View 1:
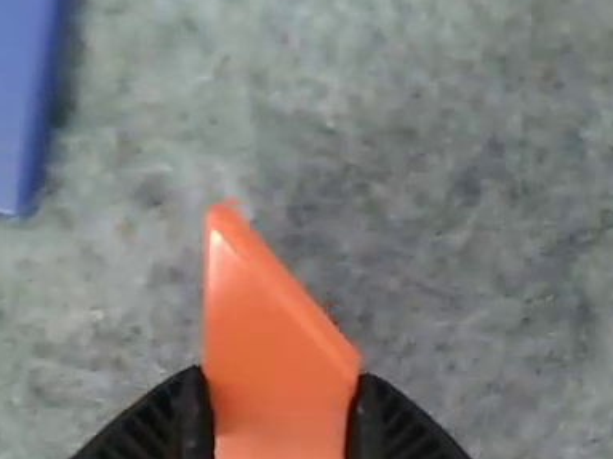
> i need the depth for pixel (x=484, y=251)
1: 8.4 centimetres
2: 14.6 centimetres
2
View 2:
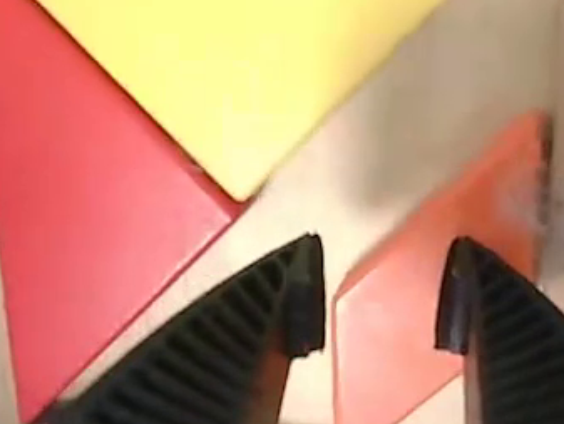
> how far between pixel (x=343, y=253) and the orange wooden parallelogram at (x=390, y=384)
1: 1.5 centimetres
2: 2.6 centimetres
2
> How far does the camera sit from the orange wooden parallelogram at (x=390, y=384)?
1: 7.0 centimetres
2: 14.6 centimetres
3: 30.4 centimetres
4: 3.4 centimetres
2
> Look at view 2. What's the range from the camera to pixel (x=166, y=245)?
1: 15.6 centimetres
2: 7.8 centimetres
1
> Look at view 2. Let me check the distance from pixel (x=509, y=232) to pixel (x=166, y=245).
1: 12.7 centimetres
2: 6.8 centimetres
2
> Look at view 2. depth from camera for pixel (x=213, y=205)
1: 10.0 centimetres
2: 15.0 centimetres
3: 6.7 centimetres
2
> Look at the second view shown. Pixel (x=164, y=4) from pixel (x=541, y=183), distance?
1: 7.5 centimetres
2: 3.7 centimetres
1
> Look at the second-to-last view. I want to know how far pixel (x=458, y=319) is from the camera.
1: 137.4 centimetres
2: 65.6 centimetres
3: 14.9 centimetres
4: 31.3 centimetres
3
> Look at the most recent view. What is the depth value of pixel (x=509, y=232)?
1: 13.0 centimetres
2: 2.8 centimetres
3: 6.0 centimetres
1
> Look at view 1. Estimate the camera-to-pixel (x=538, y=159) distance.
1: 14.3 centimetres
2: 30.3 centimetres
1
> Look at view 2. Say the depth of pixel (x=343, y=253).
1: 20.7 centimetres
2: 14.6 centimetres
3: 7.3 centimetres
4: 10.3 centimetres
2
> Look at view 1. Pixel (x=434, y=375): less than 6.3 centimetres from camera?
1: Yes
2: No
2
